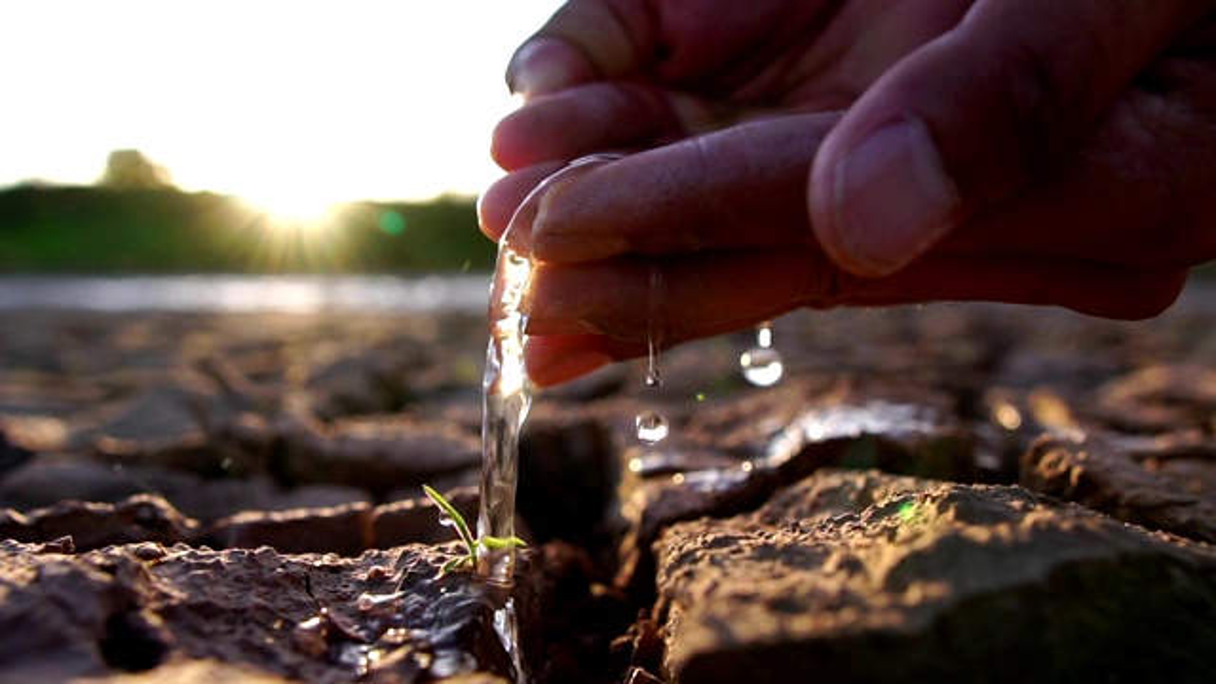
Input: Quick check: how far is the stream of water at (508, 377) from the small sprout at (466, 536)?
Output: 5.7 centimeters
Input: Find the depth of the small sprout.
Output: 40.5 centimeters
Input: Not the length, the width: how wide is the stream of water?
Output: 1.1 centimeters
